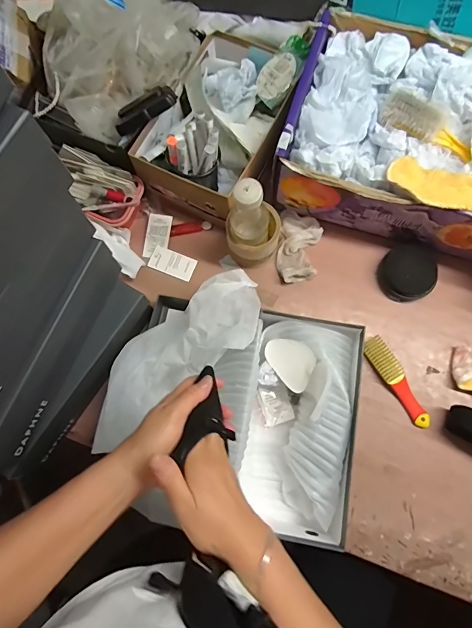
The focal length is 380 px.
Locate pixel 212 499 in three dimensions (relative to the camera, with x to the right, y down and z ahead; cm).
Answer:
(-2.2, 17.1, 35.5)

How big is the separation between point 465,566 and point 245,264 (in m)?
0.558

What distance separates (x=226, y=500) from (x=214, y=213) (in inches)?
17.94

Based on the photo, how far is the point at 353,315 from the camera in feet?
2.148

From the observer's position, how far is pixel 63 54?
61.4 centimetres

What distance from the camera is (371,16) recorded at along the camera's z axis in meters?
0.621

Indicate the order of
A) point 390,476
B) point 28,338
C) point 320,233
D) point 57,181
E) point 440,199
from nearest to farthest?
point 57,181, point 28,338, point 440,199, point 390,476, point 320,233

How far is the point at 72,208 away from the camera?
0.412m

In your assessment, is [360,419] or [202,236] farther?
[202,236]

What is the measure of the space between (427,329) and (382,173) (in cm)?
28.1

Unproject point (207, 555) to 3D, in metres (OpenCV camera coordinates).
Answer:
(-0.025, 0.214, 0.343)

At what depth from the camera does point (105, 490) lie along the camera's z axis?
36.2 centimetres

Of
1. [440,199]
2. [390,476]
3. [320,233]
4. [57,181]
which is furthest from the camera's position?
[320,233]

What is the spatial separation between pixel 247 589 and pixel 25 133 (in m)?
0.420

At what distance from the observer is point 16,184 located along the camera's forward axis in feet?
1.061

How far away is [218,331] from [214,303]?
0.045 meters

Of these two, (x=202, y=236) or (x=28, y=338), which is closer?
(x=28, y=338)

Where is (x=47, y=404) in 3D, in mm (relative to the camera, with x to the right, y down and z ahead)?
(-251, 120, 515)

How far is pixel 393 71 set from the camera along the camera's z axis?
0.601 m

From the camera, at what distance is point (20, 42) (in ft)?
2.090

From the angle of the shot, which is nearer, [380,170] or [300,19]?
[380,170]

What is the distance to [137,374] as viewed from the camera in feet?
1.827

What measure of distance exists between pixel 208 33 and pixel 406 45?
1.119 ft
